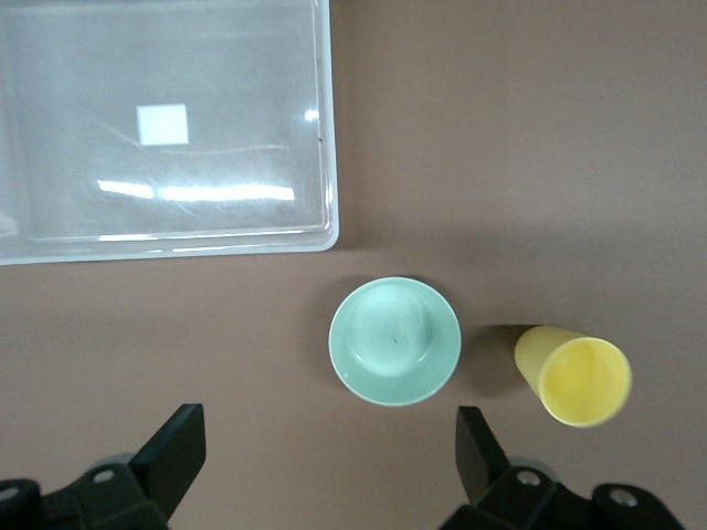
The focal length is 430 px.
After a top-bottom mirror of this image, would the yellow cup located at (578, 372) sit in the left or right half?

Right.

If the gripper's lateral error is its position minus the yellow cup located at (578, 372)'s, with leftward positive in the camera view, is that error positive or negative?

Positive.

